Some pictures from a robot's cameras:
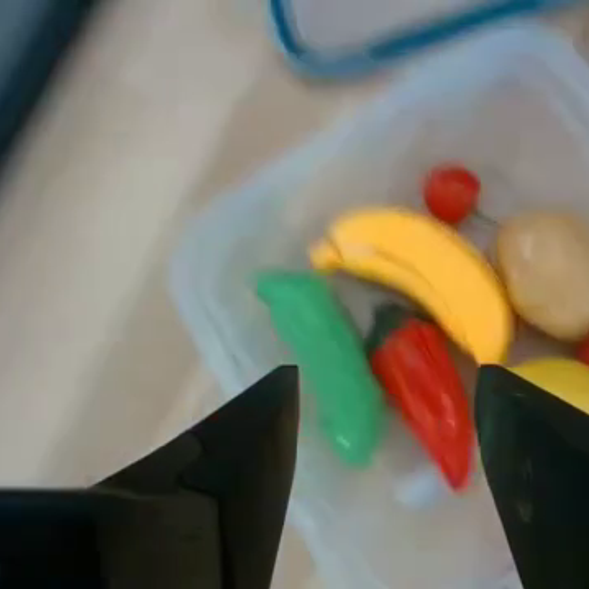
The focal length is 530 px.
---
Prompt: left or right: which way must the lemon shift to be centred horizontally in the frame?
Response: left

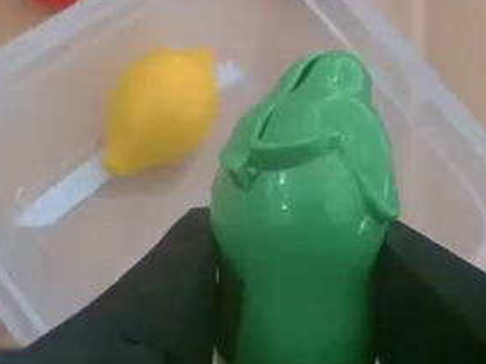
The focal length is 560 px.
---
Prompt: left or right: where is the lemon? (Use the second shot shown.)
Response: left

